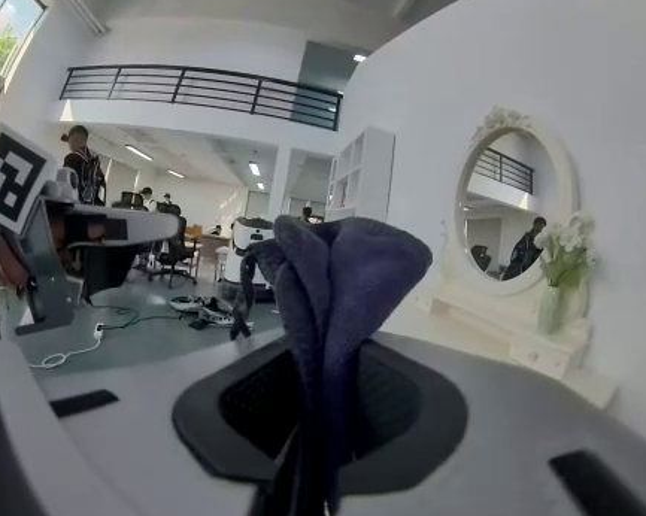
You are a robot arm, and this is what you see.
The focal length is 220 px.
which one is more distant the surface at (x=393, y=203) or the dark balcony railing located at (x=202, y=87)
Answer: The dark balcony railing located at (x=202, y=87).
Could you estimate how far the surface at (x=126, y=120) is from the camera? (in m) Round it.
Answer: Its depth is about 2.65 metres.
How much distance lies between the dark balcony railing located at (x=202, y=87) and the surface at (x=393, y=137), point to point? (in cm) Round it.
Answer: About 357 centimetres apart.
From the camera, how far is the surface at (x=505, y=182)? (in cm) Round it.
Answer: Approximately 67 centimetres.
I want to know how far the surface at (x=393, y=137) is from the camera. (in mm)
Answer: Around 1551 millimetres.
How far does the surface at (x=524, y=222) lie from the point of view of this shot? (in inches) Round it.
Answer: Close to 24 inches.
